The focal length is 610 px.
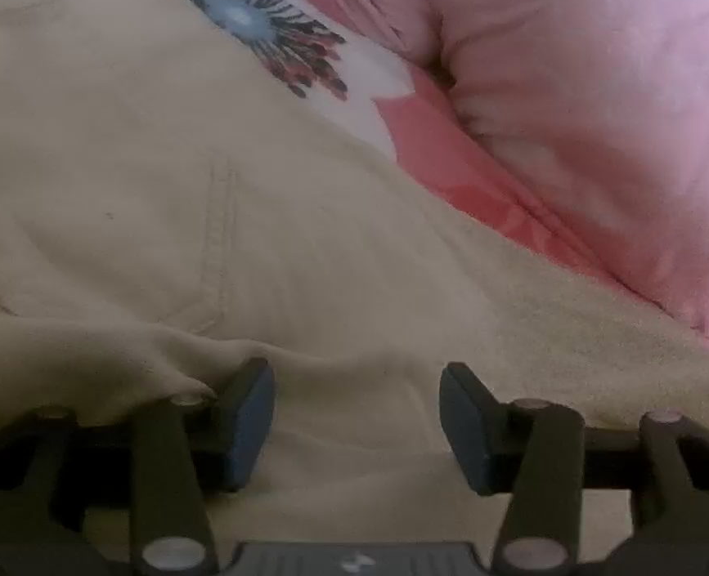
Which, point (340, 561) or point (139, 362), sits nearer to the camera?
point (340, 561)

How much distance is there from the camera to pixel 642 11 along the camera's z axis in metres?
0.299

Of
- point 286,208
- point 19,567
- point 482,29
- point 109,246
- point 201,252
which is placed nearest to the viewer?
point 19,567

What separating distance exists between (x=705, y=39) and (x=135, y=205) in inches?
13.67

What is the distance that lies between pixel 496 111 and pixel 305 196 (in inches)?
8.06

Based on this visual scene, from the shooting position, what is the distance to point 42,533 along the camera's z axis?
6.2 cm

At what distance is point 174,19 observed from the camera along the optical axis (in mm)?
224

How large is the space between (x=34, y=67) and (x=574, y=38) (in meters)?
0.282

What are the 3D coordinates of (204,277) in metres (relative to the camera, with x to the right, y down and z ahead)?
(-0.041, -0.003, 0.166)

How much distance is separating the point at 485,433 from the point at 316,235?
0.368 feet

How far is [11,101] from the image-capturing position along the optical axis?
0.493ft

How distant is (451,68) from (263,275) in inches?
10.44

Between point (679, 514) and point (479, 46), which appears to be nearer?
point (679, 514)

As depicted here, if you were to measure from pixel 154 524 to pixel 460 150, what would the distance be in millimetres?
336

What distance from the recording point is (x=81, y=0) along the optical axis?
0.194 metres

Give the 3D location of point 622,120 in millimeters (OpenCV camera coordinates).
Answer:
(160, -97, 328)

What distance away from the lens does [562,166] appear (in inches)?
14.32

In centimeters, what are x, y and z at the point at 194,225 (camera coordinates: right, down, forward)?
(-4.7, -1.8, 17.4)

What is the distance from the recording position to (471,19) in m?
0.349

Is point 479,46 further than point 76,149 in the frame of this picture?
Yes

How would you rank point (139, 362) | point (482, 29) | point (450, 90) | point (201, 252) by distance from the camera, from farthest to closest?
1. point (450, 90)
2. point (482, 29)
3. point (201, 252)
4. point (139, 362)

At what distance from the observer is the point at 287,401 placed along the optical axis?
6.18 inches

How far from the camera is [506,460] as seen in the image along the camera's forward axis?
0.328 feet
